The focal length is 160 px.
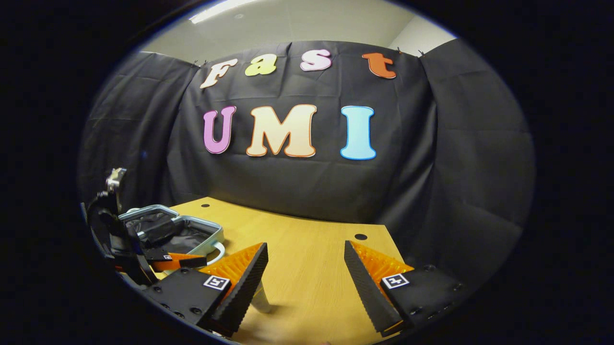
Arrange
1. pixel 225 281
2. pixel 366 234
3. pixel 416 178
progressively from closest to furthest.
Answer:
1. pixel 225 281
2. pixel 366 234
3. pixel 416 178

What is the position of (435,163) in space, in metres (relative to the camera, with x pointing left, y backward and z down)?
(-0.704, -0.615, -0.082)

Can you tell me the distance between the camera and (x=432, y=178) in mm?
627

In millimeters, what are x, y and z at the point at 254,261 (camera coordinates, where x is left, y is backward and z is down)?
(44, -104, 81)

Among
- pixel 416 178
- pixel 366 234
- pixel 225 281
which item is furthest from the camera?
pixel 416 178

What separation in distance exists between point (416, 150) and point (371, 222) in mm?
495

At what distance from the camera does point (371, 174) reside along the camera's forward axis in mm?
679

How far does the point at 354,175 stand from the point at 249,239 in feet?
1.835

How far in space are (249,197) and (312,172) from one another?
0.393 metres

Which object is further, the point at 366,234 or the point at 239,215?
the point at 239,215

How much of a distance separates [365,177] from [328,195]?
206 millimetres

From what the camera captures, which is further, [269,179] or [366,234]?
[269,179]

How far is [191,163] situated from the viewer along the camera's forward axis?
835 millimetres

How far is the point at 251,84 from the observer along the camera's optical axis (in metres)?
0.743

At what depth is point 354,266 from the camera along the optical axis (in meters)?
0.110

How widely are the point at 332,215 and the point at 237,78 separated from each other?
116.0 centimetres

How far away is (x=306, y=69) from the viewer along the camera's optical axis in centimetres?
70.5

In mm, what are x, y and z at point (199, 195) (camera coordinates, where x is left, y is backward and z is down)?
(761, -875, 147)

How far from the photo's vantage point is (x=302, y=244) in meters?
0.522

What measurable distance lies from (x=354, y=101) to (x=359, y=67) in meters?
0.311

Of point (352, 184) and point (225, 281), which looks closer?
point (225, 281)

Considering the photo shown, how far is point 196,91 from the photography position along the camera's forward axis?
0.792 meters

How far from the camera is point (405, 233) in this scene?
0.683 metres
